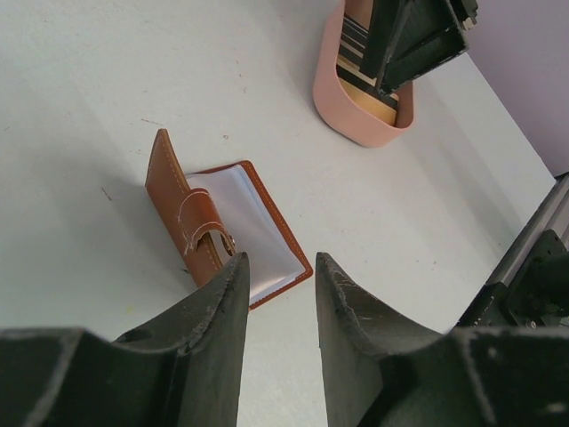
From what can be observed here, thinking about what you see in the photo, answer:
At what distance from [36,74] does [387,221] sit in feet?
0.992

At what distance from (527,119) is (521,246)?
1.051 ft

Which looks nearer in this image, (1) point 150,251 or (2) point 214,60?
(1) point 150,251

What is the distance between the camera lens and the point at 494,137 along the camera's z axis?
22.00 inches

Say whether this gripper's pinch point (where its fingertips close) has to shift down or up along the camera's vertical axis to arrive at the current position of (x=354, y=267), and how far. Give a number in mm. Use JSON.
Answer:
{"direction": "down", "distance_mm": 27}

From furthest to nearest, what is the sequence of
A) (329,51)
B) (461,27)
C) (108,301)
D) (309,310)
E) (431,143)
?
(431,143), (329,51), (461,27), (309,310), (108,301)

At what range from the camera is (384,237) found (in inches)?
13.98

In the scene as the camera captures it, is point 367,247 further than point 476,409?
Yes

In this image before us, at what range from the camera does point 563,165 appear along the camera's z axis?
66.3 centimetres

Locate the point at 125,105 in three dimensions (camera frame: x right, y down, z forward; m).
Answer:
(-0.113, -0.077, 0.272)

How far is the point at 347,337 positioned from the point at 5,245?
0.682 ft

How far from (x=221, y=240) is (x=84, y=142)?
12.0 centimetres

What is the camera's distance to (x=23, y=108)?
0.235 metres

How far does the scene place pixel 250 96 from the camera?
338 mm

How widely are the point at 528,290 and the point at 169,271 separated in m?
0.395

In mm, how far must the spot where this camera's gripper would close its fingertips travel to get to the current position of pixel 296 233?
156

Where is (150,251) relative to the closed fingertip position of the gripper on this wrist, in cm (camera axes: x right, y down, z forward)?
(-8.3, 0.5, 9.1)

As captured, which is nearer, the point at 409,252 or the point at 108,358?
the point at 108,358

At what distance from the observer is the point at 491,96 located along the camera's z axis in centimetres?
61.1

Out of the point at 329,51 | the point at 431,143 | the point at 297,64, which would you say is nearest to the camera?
the point at 329,51

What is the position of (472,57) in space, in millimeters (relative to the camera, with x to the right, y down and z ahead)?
(341, -283, 689)

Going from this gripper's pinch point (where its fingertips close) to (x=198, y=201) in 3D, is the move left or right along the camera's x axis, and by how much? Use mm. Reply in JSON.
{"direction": "left", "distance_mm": 44}

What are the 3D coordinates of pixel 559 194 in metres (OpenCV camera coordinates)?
(0.434, -0.030, 0.595)

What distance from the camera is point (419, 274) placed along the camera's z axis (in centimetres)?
36.0

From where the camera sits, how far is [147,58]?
0.297 meters

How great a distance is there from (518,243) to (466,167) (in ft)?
0.377

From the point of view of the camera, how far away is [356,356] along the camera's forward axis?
0.198 feet
